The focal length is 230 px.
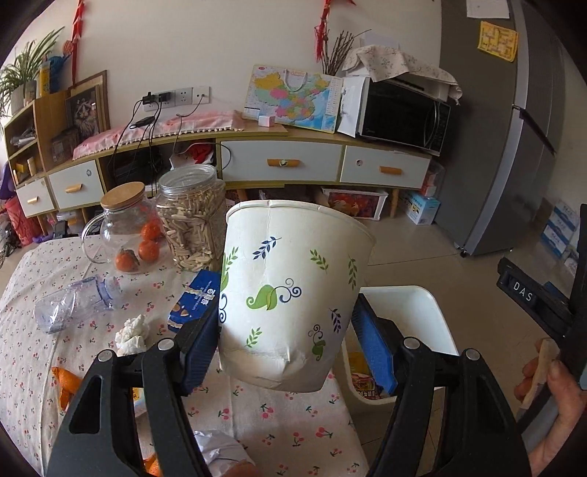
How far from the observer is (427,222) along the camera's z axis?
1144 mm

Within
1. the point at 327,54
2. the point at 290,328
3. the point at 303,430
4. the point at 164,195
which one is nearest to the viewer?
the point at 290,328

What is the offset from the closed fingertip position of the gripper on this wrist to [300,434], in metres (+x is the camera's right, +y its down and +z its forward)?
(0.012, 0.169, 0.045)

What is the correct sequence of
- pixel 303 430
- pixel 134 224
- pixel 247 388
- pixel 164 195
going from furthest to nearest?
pixel 134 224 → pixel 164 195 → pixel 247 388 → pixel 303 430

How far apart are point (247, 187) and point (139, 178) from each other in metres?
0.49

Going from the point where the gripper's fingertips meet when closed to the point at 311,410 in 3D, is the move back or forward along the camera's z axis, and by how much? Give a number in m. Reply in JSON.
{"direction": "forward", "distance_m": 0.070}

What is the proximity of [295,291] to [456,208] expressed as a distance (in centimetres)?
126.3

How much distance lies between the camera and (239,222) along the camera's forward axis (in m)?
0.10

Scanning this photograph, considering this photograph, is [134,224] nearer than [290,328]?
No

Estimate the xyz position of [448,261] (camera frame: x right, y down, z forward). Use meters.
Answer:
(0.782, 0.092, 0.908)

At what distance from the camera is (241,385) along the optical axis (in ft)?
0.71

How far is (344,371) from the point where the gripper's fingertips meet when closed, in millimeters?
240

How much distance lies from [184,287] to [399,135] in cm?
93.7

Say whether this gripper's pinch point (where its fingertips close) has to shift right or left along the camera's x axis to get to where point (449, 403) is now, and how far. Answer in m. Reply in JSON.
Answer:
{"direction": "right", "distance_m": 0.059}

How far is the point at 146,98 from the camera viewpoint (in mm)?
715

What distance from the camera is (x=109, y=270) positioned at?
0.32 m

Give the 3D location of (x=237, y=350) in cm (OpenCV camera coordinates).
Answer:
(-2.1, 4.4, 8.4)

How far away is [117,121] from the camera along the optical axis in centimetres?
78.6

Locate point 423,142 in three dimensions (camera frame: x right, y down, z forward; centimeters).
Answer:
(61.0, -45.5, 82.2)

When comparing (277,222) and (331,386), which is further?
(331,386)

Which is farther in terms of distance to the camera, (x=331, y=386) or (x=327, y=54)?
(x=327, y=54)

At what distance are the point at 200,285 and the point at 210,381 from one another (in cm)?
13.6

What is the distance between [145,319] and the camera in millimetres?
263

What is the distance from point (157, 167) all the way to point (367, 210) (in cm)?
103.4

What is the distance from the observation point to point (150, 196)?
82.0 cm

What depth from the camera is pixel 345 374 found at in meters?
0.29

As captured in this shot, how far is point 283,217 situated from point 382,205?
1113 millimetres
